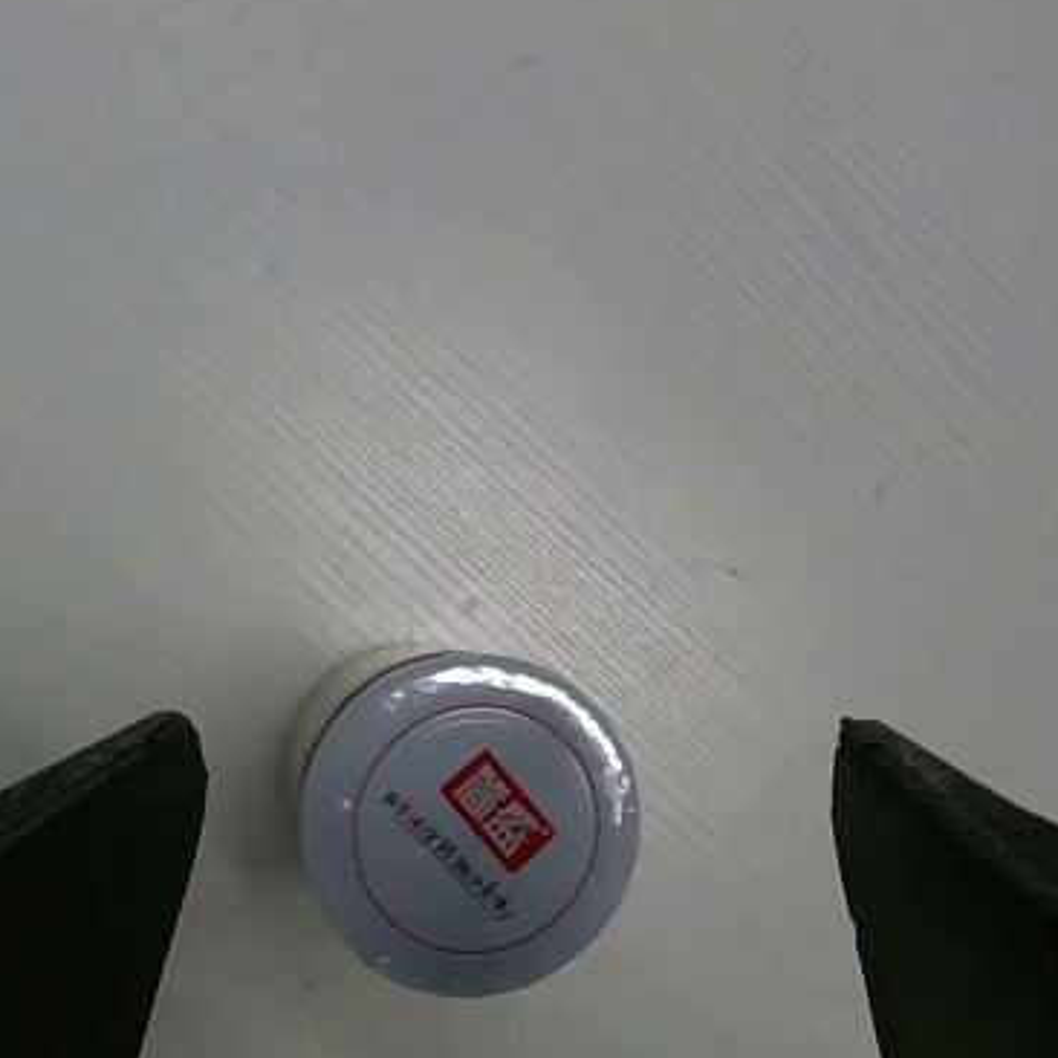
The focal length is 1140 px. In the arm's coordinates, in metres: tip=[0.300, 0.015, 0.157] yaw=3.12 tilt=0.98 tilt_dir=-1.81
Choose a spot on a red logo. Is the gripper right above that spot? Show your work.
Red logo: pixel (513, 828)
Where the gripper would land: (435, 728)
Gap right in the image ~ 0.014 m
Gap up in the image ~ -0.018 m
Image right, in the arm's axes = (cos(yaw), sin(yaw)) = (cos(3.12), sin(3.12)) = (-1.000, 0.022)
Image up, in the arm's axes = (-sin(yaw), cos(yaw)) = (-0.022, -1.000)
Move = gap right * image right + gap up * image up = 0.014 * (-1.000, 0.022) + (-0.018) * (-0.022, -1.000) = (-0.014, 0.018) m
New position = tip + move = (0.300, 0.015) + (-0.014, 0.018) = (0.286, 0.033) m
Length of the move = sqrt((-0.014)**2 + 0.018**2) = 0.023 m
Lined up (within 0.02 m)? 0.023 >= 0.02, so no
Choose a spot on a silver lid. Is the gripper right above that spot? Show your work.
Silver lid: pixel (469, 793)
Where the gripper would land: (435, 728)
Gap right in the image ~ 0.006 m
Gap up in the image ~ -0.011 m
Image right, in the arm's axes = (cos(yaw), sin(yaw)) = (cos(3.12), sin(3.12)) = (-1.000, 0.022)
Image up, in the arm's axes = (-sin(yaw), cos(yaw)) = (-0.022, -1.000)
Move = gap right * image right + gap up * image up = 0.006 * (-1.000, 0.022) + (-0.011) * (-0.022, -1.000) = (-0.006, 0.011) m
New position = tip + move = (0.300, 0.015) + (-0.006, 0.011) = (0.294, 0.026) m
Length of the move = sqrt((-0.006)**2 + 0.011**2) = 0.013 m
Lined up (within 0.02 m)? 0.013 < 0.02, so yes
